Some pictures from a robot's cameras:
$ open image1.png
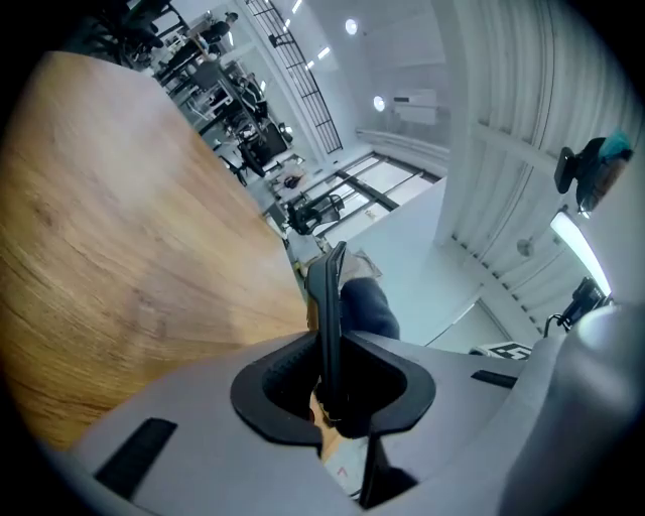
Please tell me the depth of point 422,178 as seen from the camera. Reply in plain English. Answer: Point 422,178 sits about 13 feet away.
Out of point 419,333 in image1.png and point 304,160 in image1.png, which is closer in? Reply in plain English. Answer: Point 419,333 in image1.png is the nearer one.
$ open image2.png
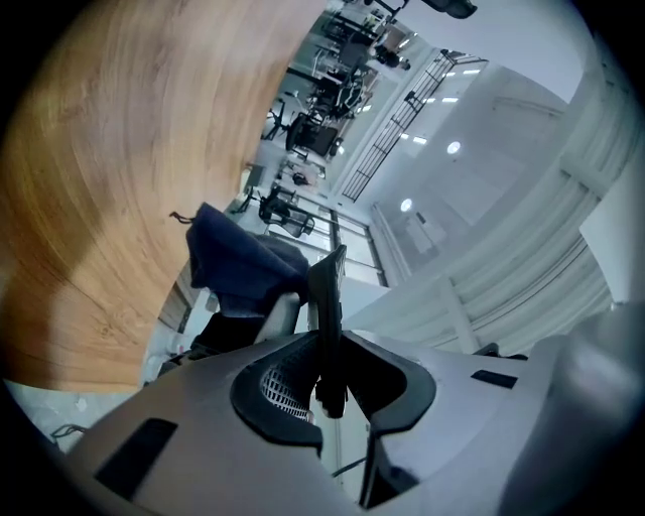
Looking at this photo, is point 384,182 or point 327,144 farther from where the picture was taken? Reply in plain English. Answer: Point 384,182 lies farther out.
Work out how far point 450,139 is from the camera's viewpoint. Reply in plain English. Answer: I'd estimate 12 feet.
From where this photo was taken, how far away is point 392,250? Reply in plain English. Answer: It's 18 feet away.
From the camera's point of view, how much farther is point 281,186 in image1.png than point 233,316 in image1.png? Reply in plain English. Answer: 16 feet, approximately.
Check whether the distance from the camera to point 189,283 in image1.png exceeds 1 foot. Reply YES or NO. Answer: NO.
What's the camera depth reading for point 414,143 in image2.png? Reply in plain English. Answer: Depth: 17 feet.
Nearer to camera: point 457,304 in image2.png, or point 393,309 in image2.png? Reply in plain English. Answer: Point 457,304 in image2.png is nearer.
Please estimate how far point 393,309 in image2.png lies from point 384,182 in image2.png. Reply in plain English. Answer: I get 20 feet.
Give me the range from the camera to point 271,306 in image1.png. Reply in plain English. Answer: I'd estimate 1 foot.
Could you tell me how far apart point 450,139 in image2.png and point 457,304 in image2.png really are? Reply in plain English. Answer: Roughly 20 feet.
